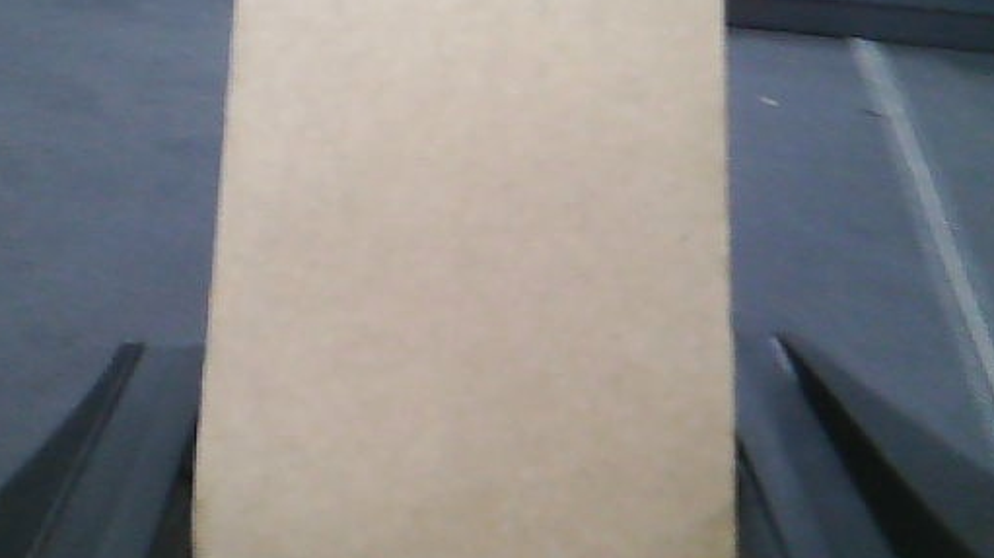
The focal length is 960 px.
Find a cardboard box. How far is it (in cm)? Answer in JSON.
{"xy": [475, 193], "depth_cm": 8.5}
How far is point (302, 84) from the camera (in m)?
0.09
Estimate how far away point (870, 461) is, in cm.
8.2
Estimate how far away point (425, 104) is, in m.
0.09
